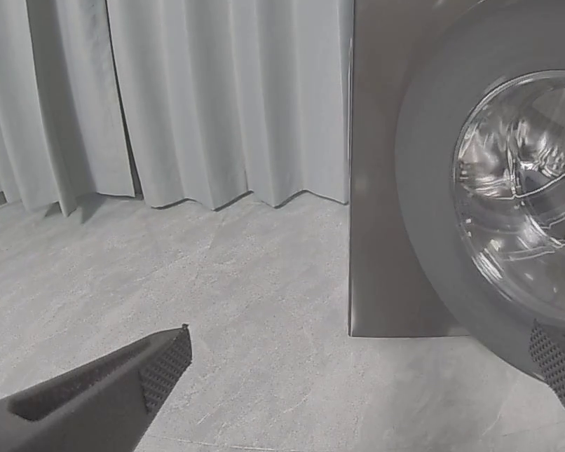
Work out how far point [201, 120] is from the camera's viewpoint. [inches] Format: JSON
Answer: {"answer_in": 41.2}
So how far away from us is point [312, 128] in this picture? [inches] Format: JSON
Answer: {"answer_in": 42.3}
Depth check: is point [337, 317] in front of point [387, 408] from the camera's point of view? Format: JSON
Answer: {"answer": false}
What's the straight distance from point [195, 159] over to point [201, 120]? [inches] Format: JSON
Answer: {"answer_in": 5.7}
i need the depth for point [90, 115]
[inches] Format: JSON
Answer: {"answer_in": 43.7}
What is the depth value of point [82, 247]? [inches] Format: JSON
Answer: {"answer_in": 43.7}
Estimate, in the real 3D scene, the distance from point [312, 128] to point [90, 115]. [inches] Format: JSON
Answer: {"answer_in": 28.6}
